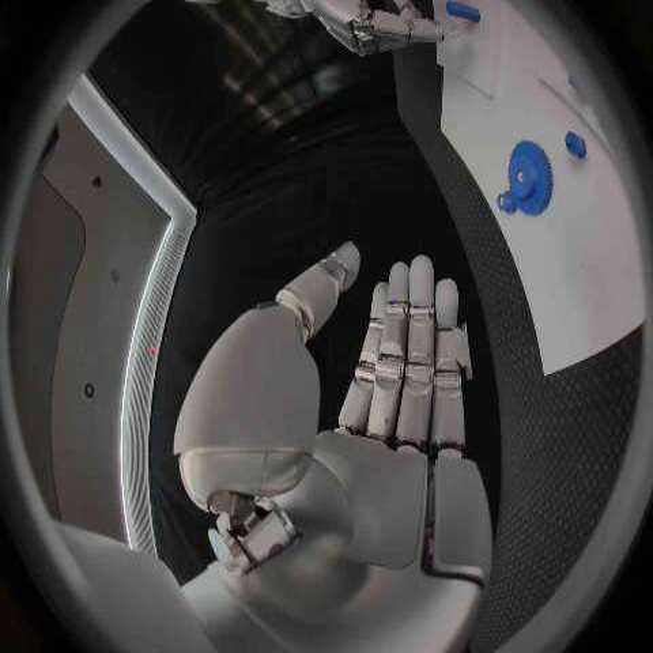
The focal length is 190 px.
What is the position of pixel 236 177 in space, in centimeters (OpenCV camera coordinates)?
(-80.1, -102.7, 128.6)

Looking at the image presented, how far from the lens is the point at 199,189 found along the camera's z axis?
141.6cm

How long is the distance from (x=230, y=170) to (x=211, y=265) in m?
0.75

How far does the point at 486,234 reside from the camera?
0.20 m

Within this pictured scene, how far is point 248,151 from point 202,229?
74.7 centimetres

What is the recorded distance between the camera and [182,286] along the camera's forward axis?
4.342 ft

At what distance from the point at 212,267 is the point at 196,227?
34.00 inches

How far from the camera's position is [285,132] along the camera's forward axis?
39.34 inches

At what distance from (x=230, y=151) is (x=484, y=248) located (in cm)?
170.2

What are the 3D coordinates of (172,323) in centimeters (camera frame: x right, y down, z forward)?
(-136.7, -2.6, 127.7)

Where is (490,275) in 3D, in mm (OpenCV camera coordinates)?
(238, -61, 210)

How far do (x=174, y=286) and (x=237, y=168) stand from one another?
1.04 metres

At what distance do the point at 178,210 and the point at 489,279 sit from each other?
7.758 ft

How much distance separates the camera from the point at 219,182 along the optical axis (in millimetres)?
1363

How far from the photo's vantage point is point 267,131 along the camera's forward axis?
987 mm

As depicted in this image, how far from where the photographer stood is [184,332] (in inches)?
43.90

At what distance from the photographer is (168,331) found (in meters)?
1.29

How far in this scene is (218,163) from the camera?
1.19 metres
